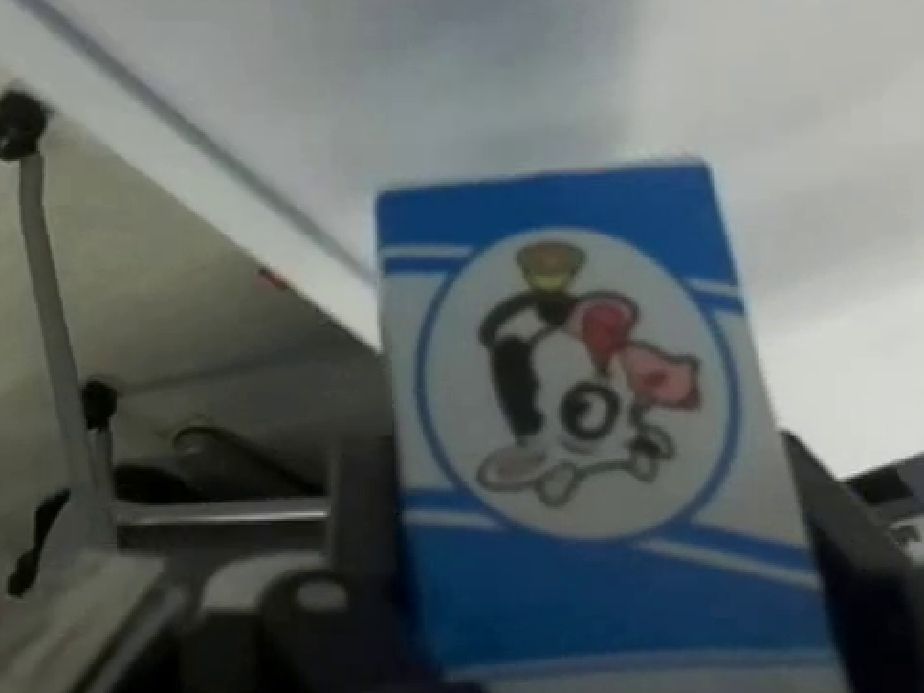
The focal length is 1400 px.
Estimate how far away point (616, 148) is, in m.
0.19
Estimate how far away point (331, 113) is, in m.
0.18
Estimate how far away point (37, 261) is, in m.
1.29
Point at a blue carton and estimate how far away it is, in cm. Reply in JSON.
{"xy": [615, 586], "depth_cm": 13.2}
